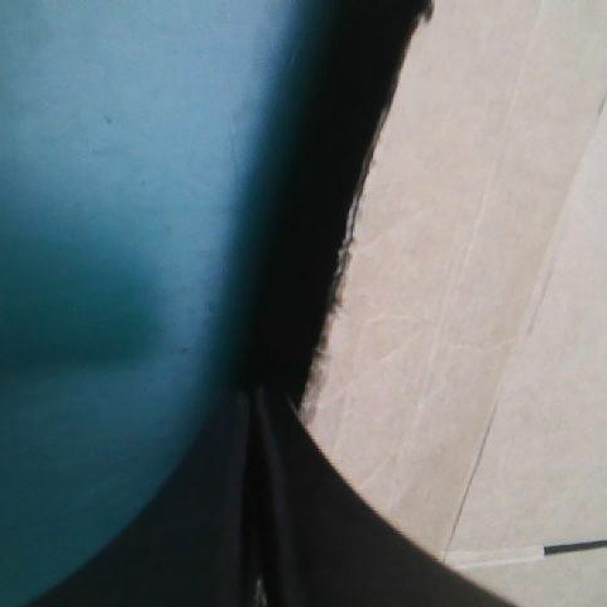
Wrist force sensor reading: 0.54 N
Prompt: What's the distance from the claw tips to the brown board near x=503, y=291 in millimeters?
Response: 111 millimetres

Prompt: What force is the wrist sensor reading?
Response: The wrist force sensor reads 0.54 N.

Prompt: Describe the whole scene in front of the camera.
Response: A light brown cardboard surface with creases and a rough edge fills the right side, and a smooth blue-green surface fills the left. A dark band runs between them. The dark tips of the gripper reach up from the bottom edge.

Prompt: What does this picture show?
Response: It is a close view of a gripper's dark tips near a blue-green surface and a piece of creased cardboard, with a dark gap between them.

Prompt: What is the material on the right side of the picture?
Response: Light brown cardboard

